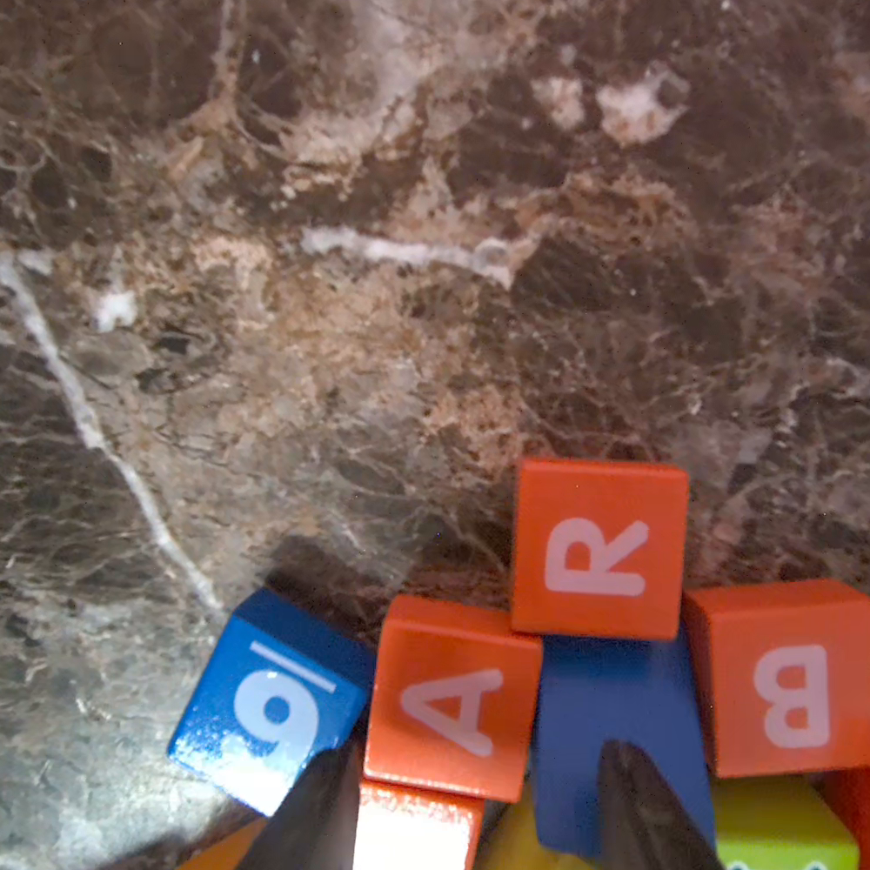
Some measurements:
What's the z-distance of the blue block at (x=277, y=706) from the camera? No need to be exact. roughly 109 mm
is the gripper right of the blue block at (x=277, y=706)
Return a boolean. true
